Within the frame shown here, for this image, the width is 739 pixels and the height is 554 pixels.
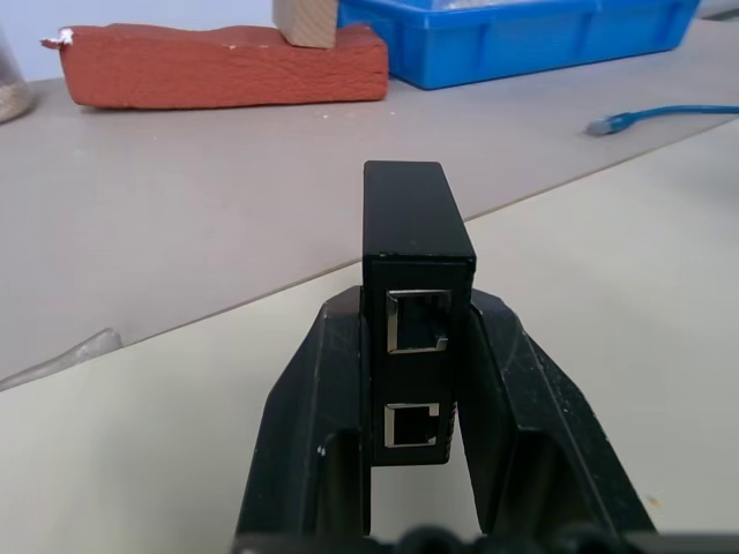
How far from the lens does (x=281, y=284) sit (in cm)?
19.0

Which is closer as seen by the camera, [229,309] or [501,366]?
[501,366]

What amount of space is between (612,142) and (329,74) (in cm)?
21.0

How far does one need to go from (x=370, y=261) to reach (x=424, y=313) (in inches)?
0.52

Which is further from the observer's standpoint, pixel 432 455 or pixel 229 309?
pixel 229 309

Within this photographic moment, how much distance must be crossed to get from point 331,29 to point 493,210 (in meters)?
0.196

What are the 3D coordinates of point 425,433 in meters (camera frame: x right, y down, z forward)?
(0.011, 0.031, 0.091)

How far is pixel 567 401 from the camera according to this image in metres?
0.064

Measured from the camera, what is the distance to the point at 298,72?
13.53 inches

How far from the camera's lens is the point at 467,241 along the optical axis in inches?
3.09

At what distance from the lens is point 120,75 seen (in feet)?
1.060

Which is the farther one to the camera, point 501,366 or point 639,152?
point 639,152

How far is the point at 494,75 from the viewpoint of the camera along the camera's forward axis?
41.6 centimetres

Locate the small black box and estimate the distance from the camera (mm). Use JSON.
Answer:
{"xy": [417, 287], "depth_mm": 77}

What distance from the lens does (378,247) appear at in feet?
0.252

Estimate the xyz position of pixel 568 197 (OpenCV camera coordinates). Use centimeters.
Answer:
(10.6, -4.3, 24.3)

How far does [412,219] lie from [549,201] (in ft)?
0.586

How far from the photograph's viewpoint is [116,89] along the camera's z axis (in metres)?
0.328
